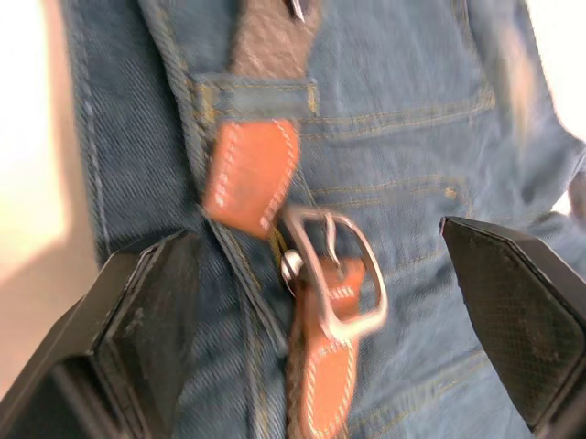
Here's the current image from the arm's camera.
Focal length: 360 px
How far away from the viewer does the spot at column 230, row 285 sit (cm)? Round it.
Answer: Approximately 11 cm.
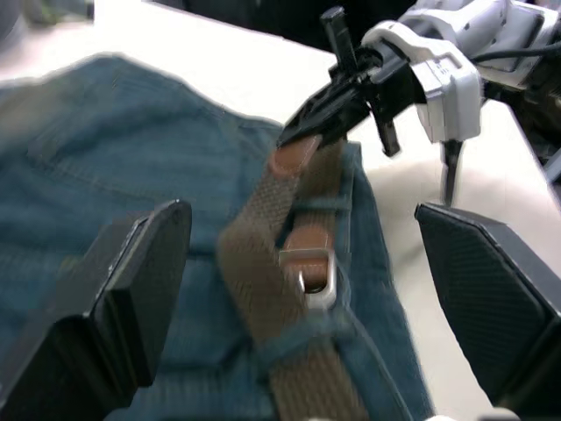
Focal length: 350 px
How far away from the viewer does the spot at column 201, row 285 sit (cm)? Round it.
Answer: Approximately 21 cm.
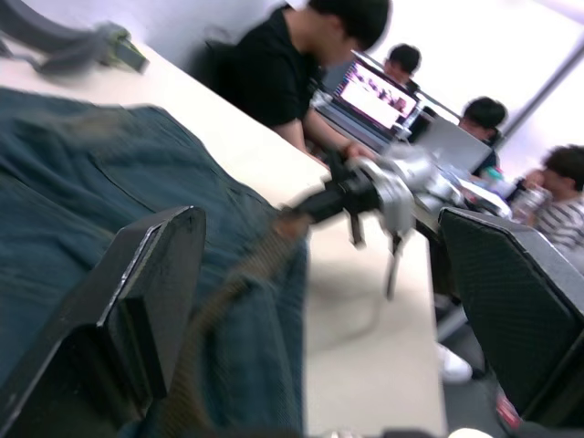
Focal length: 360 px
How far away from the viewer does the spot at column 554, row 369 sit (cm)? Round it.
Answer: Approximately 6 cm.
